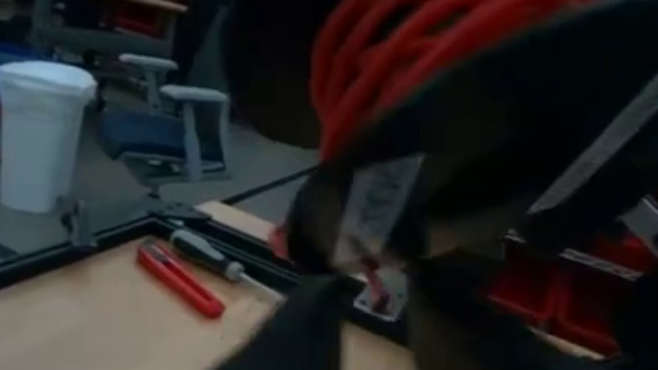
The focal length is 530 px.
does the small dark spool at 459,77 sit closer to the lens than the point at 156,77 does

yes

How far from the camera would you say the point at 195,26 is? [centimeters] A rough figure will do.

406 centimeters

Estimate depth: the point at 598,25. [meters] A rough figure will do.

0.07 meters

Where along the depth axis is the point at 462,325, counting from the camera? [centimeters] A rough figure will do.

7 centimeters

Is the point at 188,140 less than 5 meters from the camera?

yes

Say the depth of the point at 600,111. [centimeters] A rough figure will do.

8 centimeters

